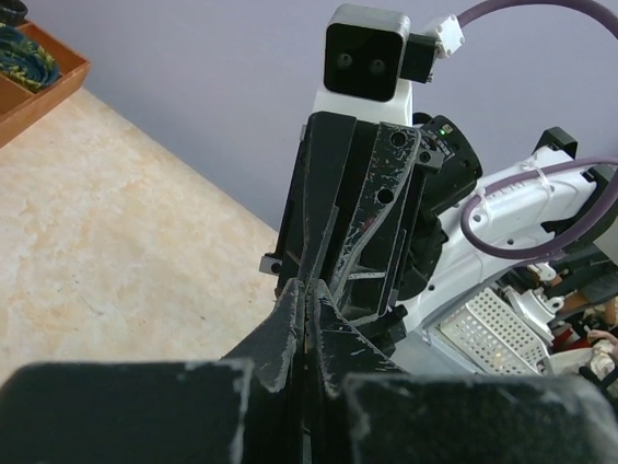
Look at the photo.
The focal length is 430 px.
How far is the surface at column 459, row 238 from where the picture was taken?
16 in
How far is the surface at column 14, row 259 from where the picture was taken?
15 in
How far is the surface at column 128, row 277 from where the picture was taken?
18 in
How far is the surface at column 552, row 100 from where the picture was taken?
27 in
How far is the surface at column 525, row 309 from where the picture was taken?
52 in
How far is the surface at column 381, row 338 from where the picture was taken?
18 in
